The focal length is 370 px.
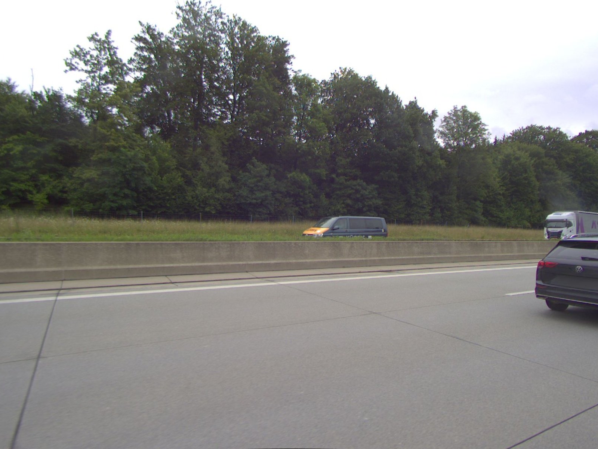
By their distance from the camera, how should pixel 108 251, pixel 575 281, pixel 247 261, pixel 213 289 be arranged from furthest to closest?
pixel 247 261 > pixel 108 251 > pixel 213 289 > pixel 575 281

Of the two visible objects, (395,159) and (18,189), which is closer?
(18,189)

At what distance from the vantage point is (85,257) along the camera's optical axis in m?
9.33

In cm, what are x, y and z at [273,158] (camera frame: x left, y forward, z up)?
(383, 5408, 931)

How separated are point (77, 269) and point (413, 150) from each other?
2242 inches

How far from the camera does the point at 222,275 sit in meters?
10.4

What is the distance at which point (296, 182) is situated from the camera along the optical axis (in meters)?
54.4

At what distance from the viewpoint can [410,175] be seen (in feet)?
217

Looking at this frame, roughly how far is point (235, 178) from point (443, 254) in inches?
1674

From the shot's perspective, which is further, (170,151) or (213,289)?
(170,151)

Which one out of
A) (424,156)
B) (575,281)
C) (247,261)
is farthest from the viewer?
(424,156)

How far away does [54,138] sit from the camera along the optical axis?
134 ft

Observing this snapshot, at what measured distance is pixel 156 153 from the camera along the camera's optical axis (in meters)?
44.4

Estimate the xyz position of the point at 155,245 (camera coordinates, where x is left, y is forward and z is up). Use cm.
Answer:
(399, 1020, -57)

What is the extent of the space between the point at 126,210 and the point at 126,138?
8326 millimetres

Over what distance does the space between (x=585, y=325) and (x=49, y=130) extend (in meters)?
52.5

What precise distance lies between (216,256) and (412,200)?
60.0m

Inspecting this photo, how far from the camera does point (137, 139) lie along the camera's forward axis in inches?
1742

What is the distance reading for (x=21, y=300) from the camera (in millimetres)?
6726

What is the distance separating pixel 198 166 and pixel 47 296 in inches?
1818

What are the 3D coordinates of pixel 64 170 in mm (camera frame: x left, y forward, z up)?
(27162, 42223, 5978)

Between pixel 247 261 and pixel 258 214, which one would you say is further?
pixel 258 214

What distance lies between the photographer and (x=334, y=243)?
13479 millimetres
